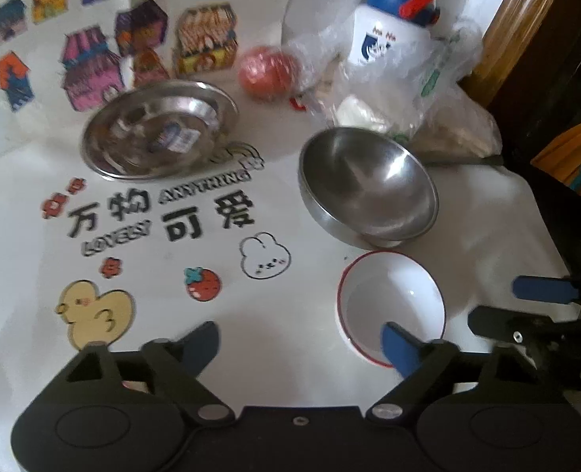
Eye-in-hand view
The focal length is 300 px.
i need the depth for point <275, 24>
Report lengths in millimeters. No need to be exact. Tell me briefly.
Point <275, 24> appears at a camera distance of 308 millimetres.
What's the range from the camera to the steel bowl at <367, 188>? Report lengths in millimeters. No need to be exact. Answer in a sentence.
The camera depth at the steel bowl at <367, 188> is 253 millimetres.
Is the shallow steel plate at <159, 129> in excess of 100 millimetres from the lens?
yes
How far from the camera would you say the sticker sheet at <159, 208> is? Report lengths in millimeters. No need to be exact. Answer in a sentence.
In this image, the depth of the sticker sheet at <159, 208> is roughly 240 millimetres.
